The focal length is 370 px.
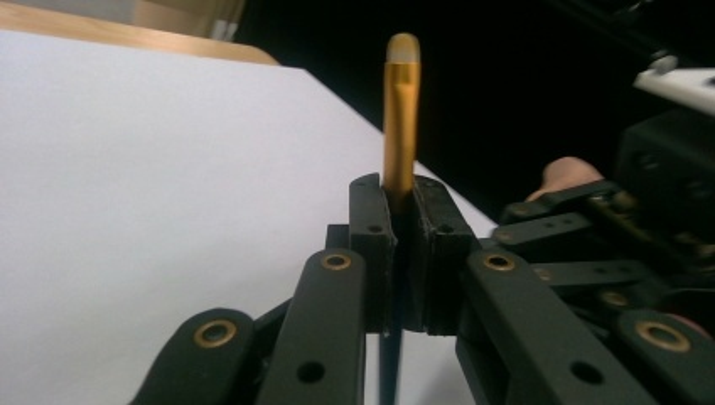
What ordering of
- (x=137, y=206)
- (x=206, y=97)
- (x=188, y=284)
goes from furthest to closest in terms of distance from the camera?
(x=206, y=97) > (x=137, y=206) > (x=188, y=284)

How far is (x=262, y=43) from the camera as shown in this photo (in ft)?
4.563

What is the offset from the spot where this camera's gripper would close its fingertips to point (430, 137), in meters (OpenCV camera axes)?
(0.219, -0.206, 1.035)

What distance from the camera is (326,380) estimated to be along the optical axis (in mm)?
47

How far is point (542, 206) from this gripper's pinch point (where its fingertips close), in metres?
0.081

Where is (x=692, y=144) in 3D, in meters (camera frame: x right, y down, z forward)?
(0.116, -0.020, 0.126)

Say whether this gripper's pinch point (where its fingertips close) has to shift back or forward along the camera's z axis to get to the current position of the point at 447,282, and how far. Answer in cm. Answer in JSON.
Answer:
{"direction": "back", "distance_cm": 2.9}

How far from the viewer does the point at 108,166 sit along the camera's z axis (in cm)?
24.0

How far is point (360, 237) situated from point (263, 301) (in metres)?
0.162

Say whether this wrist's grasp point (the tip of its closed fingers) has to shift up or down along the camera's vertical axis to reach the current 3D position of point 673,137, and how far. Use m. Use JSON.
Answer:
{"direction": "up", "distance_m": 0.025}

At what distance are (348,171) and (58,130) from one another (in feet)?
0.820

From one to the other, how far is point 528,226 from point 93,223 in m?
0.223

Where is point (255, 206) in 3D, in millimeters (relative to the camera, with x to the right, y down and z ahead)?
(-79, 3, 284)

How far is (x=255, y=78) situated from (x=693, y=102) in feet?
1.456

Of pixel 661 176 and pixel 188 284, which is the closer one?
pixel 661 176

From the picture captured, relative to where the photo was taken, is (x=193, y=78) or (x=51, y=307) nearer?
(x=51, y=307)

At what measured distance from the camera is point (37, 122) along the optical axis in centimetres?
23.8

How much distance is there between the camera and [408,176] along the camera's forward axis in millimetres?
100

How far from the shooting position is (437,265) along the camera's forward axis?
0.082 metres

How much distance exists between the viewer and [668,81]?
0.403 ft

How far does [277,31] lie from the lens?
1.339 meters

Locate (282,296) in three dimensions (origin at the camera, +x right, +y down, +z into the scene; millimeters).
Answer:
(-48, 59, 233)

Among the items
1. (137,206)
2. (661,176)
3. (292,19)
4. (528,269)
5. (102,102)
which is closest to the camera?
(528,269)

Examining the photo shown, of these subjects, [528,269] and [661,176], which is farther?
[661,176]

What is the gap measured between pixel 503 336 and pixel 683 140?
0.403 ft

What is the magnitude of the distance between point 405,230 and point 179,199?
0.202 metres

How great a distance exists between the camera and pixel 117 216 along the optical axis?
214 mm
